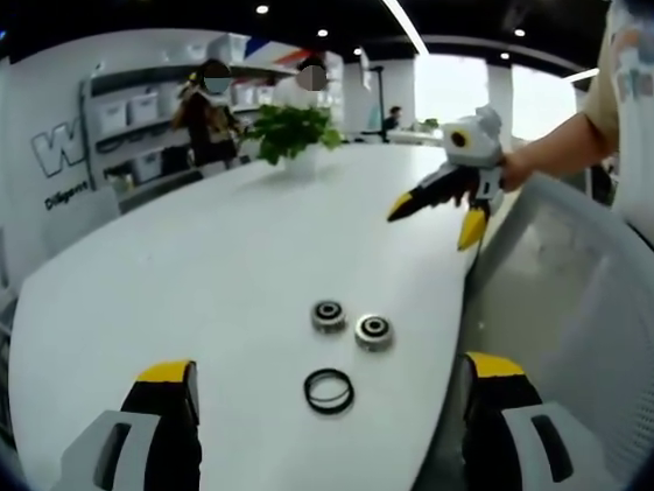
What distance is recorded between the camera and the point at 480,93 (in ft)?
11.507

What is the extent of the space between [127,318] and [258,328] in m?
0.231

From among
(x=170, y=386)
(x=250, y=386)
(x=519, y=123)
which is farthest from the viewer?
(x=519, y=123)

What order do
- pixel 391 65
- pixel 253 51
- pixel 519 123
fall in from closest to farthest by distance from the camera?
pixel 253 51
pixel 519 123
pixel 391 65

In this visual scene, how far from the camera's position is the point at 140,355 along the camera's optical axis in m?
0.229

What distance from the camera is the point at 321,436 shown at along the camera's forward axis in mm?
163

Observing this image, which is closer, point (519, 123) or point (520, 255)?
point (520, 255)

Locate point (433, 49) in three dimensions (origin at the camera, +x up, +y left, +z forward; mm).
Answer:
(4020, -2177, 3548)

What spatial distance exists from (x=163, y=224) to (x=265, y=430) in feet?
2.208

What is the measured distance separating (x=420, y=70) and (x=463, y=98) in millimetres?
1053

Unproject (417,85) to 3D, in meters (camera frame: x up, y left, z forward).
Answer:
(3.272, -1.862, 4.066)

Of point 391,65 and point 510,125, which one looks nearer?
point 510,125

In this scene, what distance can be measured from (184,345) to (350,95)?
5.416 meters

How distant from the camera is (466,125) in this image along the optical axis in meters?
0.240

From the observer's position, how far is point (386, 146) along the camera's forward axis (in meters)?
1.670

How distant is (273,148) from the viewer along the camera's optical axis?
84.7 centimetres

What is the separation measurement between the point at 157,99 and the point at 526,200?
2.471m

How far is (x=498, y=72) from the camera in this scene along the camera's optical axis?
10.222 feet

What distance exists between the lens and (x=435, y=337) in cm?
24.7

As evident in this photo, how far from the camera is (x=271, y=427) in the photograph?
0.560 feet

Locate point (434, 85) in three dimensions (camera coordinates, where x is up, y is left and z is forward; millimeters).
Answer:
(3227, -2165, 3906)

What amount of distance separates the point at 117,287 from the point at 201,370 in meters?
0.314
